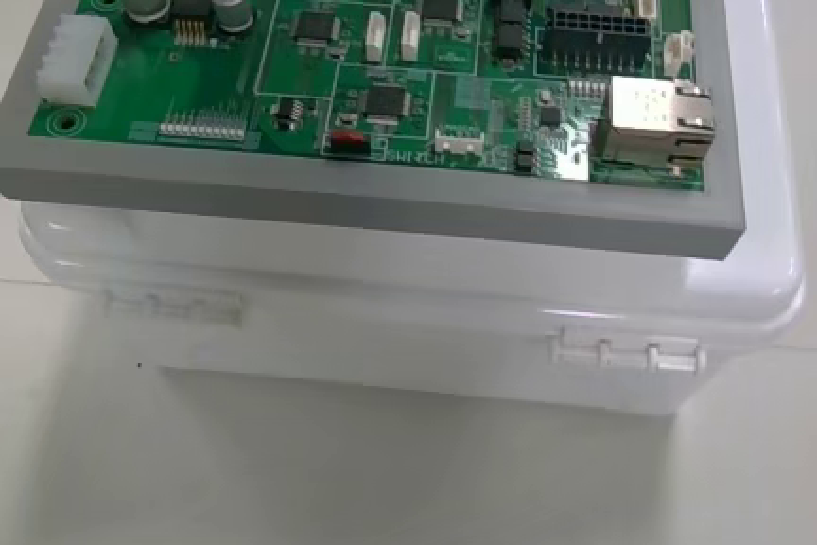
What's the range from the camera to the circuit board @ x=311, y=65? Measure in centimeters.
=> 19.8 centimeters.
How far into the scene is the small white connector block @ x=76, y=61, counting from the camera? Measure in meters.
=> 0.187 meters.
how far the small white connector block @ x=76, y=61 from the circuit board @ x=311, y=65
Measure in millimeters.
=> 59 millimeters.
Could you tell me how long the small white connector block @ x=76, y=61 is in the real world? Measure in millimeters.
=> 25 millimeters.
